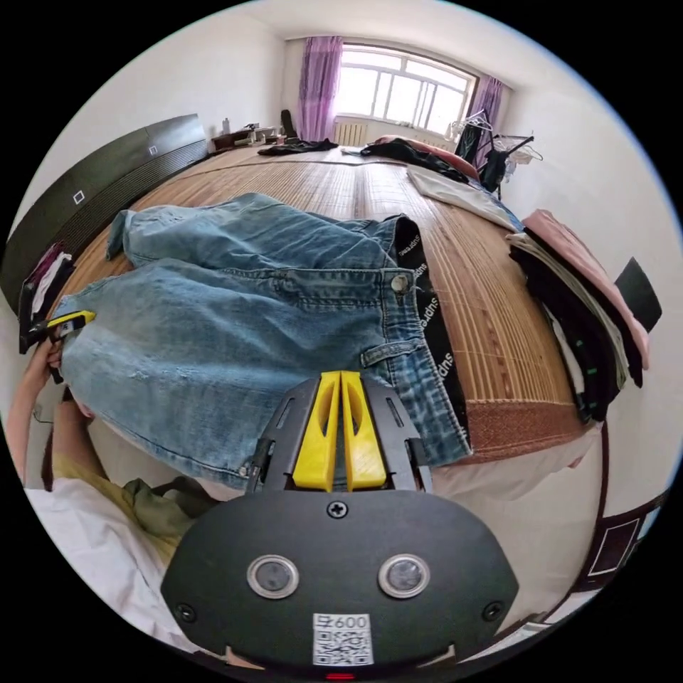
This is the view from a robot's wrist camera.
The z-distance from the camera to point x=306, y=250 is thirty-one centimetres.
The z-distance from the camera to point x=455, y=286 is thirty-one centimetres.
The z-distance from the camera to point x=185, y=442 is nineteen centimetres.
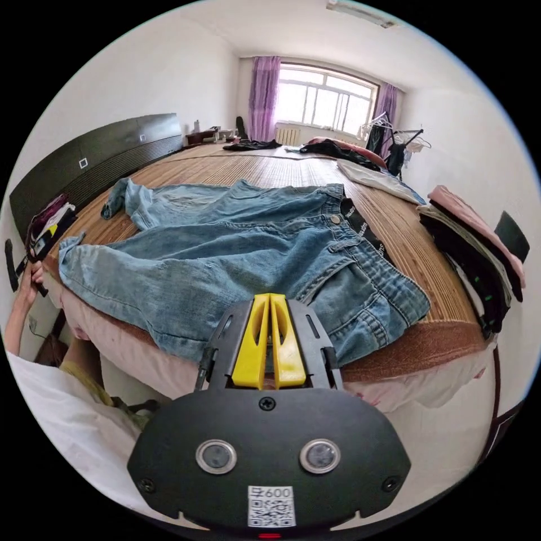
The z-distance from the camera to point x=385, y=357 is sixteen centimetres.
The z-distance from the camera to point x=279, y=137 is three hundred fifty-seven centimetres.
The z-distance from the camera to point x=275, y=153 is one hundred ten centimetres.
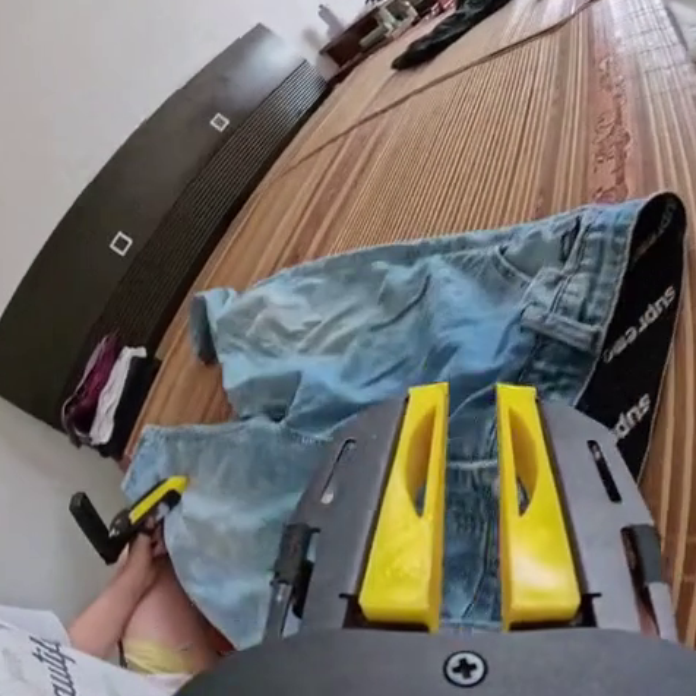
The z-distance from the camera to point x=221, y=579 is fifty-eight centimetres.
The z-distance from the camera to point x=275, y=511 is fifty-four centimetres.
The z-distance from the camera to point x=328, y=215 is ninety-eight centimetres.
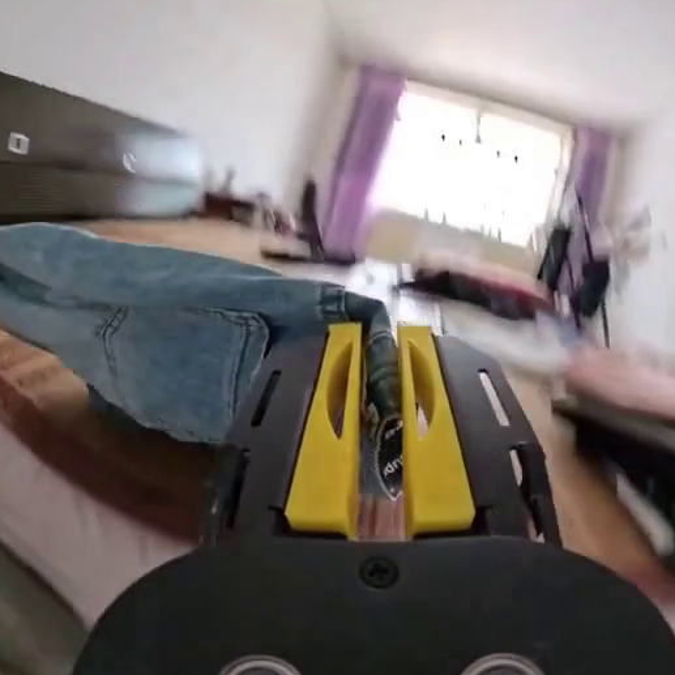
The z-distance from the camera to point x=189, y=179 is two hundred seventy-five centimetres.
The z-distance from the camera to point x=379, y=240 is five hundred thirty-eight centimetres.
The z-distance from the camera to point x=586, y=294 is two hundred ninety-eight centimetres.
